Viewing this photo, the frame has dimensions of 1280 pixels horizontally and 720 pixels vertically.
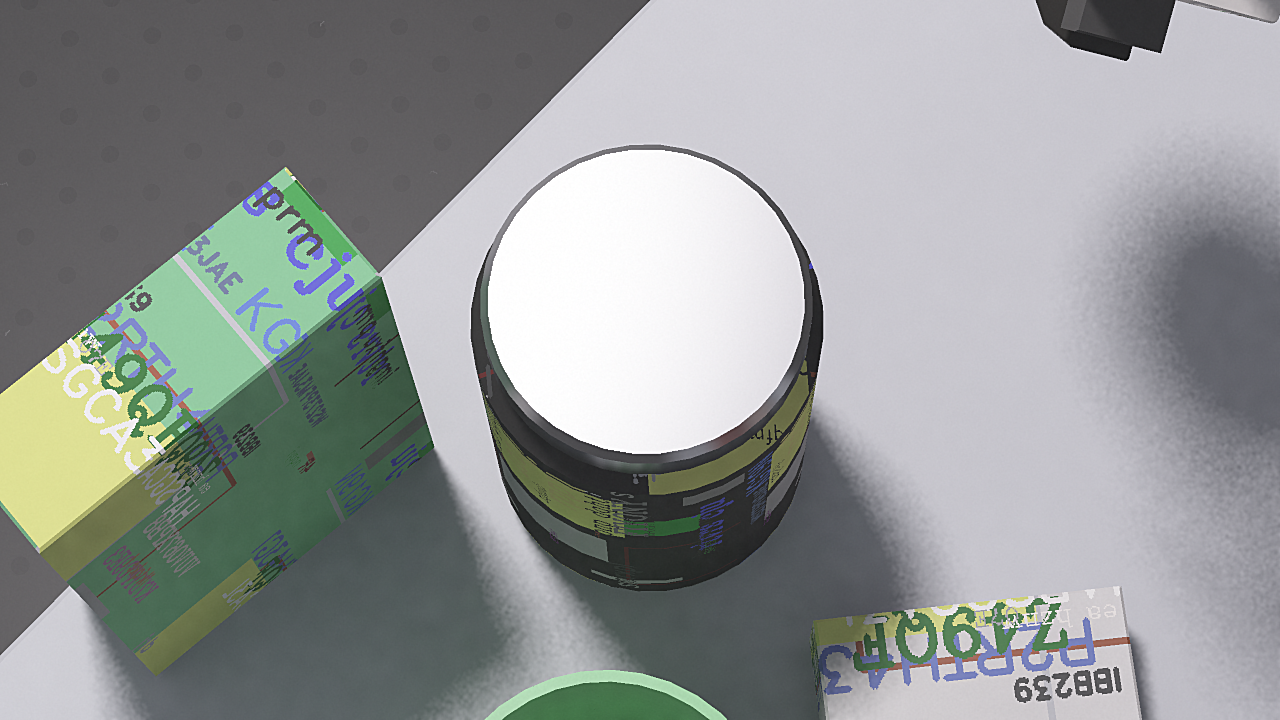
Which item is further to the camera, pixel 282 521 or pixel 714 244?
pixel 282 521

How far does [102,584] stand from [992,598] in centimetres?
25.5

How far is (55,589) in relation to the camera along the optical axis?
64.30 inches

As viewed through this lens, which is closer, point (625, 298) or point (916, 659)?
point (625, 298)

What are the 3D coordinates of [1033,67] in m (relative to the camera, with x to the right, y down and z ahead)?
(0.114, -0.085, 0.932)

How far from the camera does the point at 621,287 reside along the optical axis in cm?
76.3

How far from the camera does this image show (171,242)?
5.514 feet

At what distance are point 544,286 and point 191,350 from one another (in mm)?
86

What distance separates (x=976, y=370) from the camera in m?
0.91

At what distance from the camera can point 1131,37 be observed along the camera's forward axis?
26.13 inches

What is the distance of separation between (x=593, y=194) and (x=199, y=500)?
0.12 m

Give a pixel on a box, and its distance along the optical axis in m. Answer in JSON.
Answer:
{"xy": [212, 423], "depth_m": 0.739}

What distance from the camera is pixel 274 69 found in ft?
5.59

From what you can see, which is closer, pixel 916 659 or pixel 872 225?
pixel 916 659

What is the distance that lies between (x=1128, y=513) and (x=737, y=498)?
0.483ft

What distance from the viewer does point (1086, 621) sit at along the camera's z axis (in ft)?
2.82

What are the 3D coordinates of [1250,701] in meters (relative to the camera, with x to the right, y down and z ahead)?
(0.168, 0.094, 0.883)

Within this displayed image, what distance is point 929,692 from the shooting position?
854 mm
